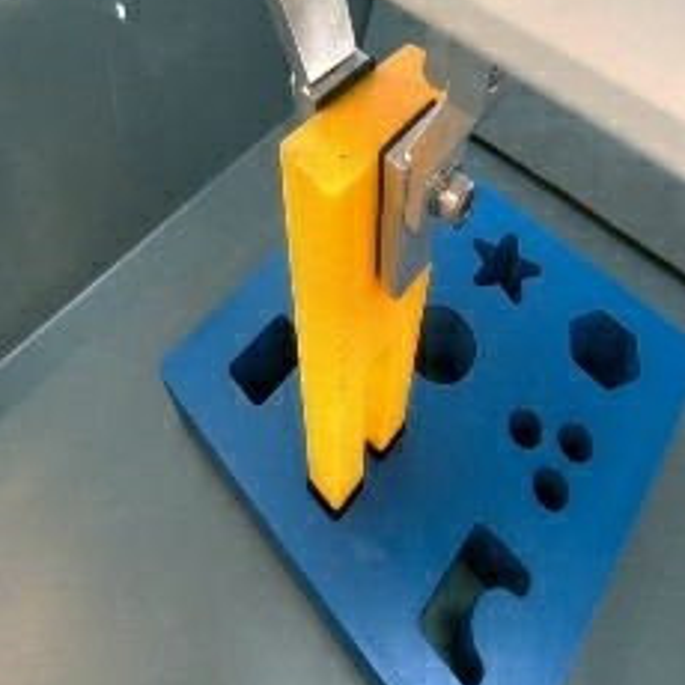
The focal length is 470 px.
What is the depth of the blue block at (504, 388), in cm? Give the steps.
Physical size ≈ 23.3 cm
Edge pixels: (305, 587), (613, 280)
Size in pixels = sqrt((613 - 305)^2 + (587 - 280)^2) = 435 px
Distance = focal length * physical size / size in pixels = 470 * 23.3 / 435 = 25.2 cm
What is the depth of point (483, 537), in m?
0.23
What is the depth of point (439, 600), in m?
0.26
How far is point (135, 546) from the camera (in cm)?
26.9
